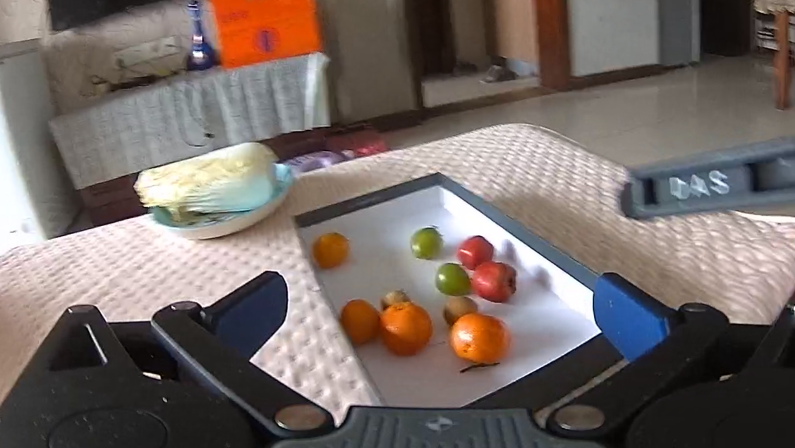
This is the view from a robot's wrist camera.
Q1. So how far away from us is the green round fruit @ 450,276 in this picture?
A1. 0.377 m

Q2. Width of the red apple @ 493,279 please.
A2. 0.036 m

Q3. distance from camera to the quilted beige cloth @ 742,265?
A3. 0.342 m

